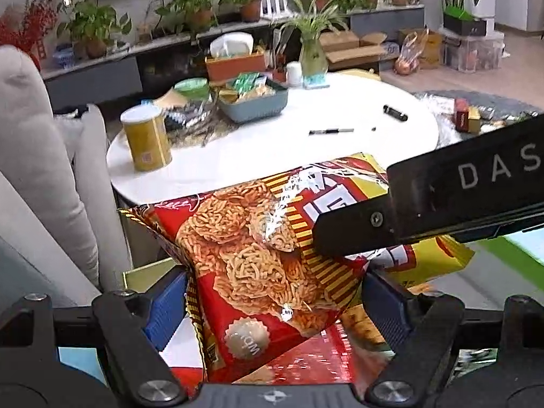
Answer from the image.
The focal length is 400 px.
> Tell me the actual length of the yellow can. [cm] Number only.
14
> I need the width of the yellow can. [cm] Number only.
8
